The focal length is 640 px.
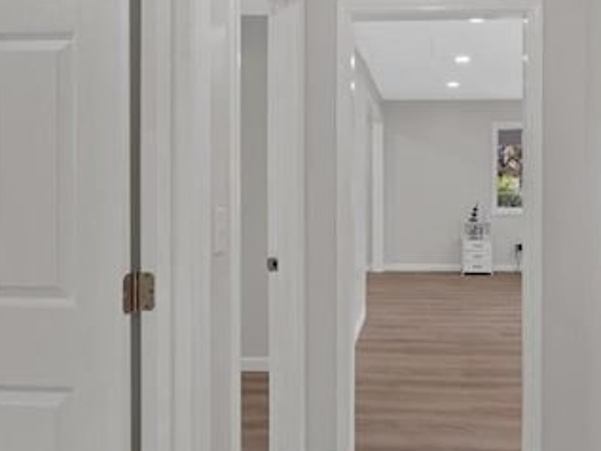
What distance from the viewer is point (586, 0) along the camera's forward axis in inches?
104

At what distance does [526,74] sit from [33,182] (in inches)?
81.6

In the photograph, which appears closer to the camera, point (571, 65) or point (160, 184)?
point (160, 184)

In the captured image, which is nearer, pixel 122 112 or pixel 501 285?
pixel 122 112

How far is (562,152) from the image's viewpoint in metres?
2.71

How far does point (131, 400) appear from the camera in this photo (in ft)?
5.27

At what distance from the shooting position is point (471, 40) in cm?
549

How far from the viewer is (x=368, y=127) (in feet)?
27.8

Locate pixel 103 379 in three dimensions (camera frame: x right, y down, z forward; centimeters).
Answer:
(-43, 35, 157)

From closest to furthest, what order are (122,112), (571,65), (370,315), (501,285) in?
(122,112), (571,65), (370,315), (501,285)

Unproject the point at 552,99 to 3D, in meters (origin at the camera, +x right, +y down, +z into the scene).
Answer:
(1.12, -0.56, 2.70)

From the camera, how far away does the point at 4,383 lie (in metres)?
1.61

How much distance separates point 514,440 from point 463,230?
6.74 meters

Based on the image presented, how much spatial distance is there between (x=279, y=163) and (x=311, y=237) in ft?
1.21

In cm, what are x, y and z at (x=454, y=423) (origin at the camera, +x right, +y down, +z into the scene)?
(85, 109, 352)

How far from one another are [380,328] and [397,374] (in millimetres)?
1478

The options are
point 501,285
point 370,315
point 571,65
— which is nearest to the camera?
point 571,65

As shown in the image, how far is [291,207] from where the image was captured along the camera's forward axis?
2877mm

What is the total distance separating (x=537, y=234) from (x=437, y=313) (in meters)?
3.91

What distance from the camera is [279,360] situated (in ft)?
9.60

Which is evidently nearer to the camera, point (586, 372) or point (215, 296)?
point (215, 296)

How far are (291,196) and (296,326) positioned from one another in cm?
57

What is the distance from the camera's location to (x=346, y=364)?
2988mm
